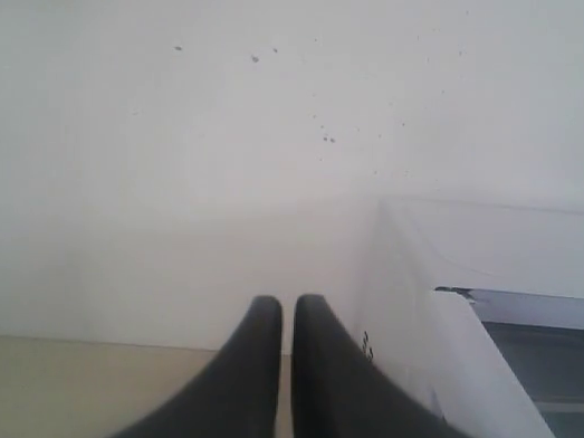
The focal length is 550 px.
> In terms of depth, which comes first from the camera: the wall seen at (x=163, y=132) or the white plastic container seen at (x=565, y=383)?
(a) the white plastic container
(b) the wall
(a)
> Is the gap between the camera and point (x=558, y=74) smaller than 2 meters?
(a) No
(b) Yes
(b)
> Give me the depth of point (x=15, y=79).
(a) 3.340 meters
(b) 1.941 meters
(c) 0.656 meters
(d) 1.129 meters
(c)
